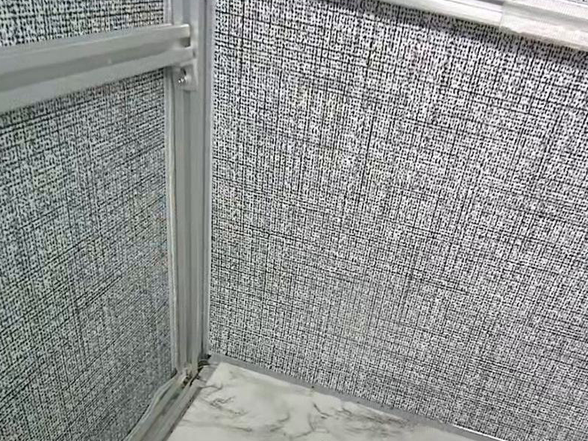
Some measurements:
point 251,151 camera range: 25 inches
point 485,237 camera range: 23 inches
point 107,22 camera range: 19 inches
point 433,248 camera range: 24 inches
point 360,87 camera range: 22 inches
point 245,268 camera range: 27 inches
